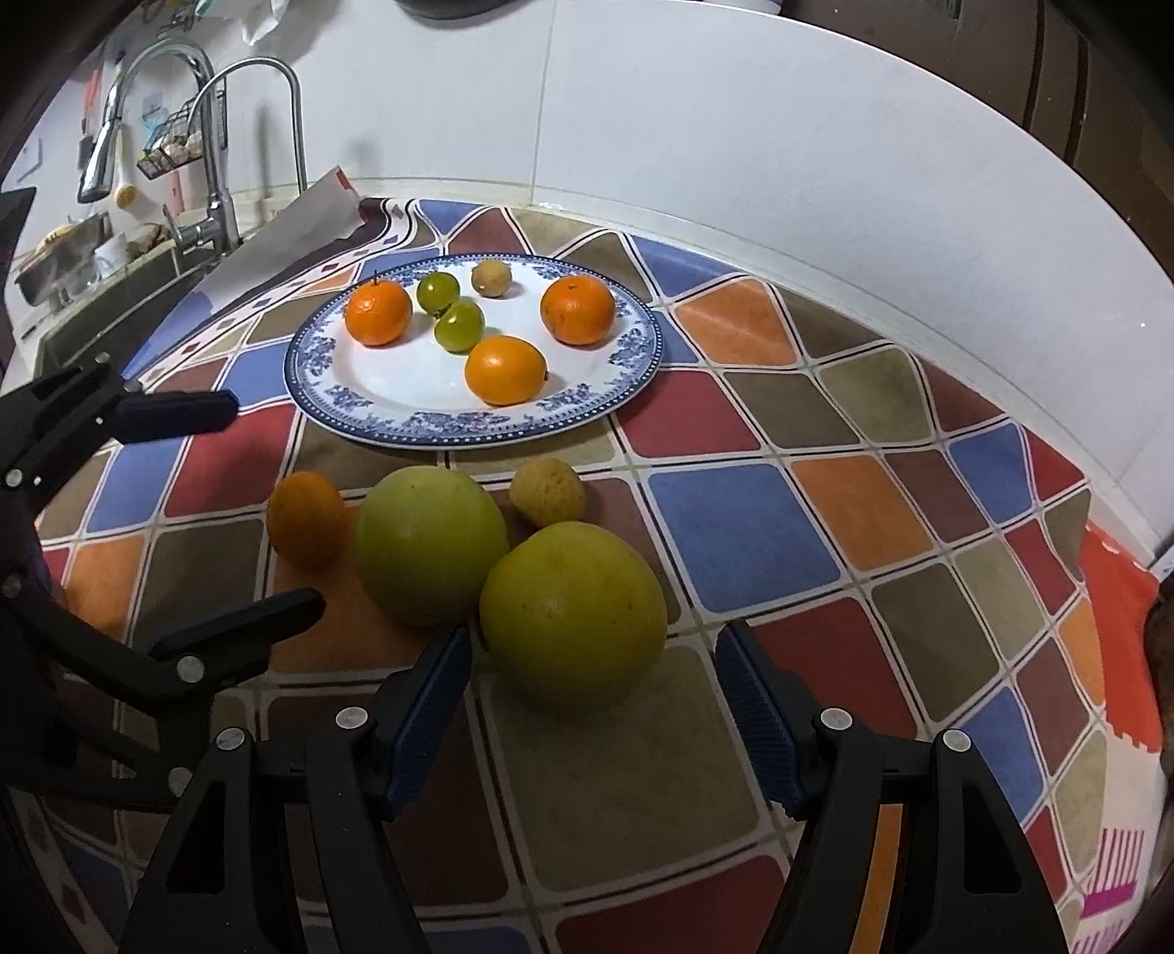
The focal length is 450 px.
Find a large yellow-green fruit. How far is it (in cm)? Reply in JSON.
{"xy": [572, 610], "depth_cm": 10.1}
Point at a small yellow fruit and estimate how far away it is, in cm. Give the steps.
Pixel: (548, 492)
Opposite edges: (509, 498), (582, 484)
Apparent size = √((582 − 509)² + (498 − 484)²) = 74 px
Real size ≈ 2.6 cm
Depth = focal length × real size / apparent size = 450 × 2.6 / 74 = 15.8 cm
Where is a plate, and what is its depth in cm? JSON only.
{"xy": [405, 392], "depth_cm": 20.5}
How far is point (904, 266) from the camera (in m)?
0.226
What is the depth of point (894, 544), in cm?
18.5
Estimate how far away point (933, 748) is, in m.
0.060
